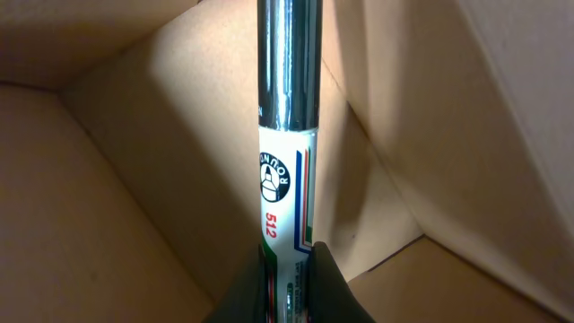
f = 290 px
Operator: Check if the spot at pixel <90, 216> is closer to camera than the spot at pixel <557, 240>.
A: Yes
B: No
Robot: B
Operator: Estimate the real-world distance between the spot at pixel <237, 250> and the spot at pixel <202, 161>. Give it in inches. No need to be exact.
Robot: 2in
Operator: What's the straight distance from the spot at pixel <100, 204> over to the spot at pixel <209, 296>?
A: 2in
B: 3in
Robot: B
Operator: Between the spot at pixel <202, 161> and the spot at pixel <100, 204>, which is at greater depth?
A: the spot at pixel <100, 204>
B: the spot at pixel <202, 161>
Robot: B
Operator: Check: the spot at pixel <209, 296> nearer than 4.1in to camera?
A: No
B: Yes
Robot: A
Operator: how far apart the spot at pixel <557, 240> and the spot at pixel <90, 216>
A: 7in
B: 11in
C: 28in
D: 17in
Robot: A
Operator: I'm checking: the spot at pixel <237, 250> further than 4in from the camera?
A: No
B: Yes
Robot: B
